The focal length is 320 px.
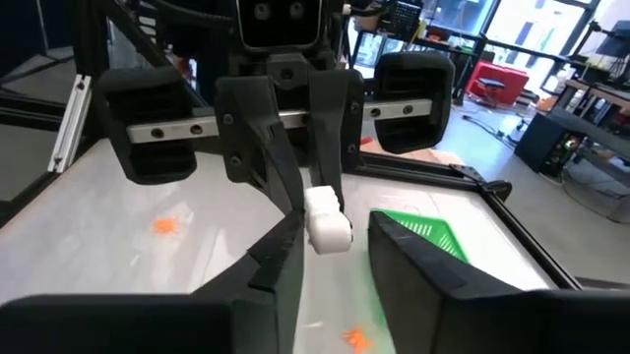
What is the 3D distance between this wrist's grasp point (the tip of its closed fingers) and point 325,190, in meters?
0.021

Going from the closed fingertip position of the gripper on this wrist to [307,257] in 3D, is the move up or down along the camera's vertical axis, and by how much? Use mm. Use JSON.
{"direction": "down", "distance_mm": 87}

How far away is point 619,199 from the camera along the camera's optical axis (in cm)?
284.4

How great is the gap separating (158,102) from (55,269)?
0.279 m

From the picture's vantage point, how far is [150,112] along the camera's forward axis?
16.5cm

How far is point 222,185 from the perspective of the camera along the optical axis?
1.665ft

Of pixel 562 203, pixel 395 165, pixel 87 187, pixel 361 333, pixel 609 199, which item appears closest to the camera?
pixel 361 333

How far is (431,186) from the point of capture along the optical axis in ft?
2.129

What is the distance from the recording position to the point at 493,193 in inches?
25.44

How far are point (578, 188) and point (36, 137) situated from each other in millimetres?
3718

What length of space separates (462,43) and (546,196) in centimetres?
219.9

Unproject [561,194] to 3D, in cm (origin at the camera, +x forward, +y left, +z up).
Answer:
(274.0, -214.7, -15.9)

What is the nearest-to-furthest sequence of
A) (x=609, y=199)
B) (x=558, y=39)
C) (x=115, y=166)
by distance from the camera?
(x=115, y=166) < (x=609, y=199) < (x=558, y=39)

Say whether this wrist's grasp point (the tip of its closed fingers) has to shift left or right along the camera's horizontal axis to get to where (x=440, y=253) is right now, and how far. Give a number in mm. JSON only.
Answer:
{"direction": "right", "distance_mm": 20}

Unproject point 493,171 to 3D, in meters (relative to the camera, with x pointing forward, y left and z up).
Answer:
(2.844, -1.611, 0.038)

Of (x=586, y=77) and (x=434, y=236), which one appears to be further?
(x=586, y=77)

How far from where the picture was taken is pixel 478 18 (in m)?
3.941

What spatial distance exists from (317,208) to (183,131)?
94mm

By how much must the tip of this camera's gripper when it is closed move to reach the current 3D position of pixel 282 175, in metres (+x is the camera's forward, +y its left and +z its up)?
(0.025, 0.023, 0.019)

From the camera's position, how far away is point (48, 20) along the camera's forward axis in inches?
114.95

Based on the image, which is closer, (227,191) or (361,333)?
(361,333)

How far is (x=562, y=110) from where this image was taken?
10.264ft

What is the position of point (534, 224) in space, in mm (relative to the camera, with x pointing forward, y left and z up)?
(2198, -1529, -339)

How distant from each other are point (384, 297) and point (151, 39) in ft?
1.843

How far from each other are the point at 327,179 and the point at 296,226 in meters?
0.052

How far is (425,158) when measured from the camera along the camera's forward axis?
0.744 meters

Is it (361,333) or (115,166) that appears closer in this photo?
(361,333)
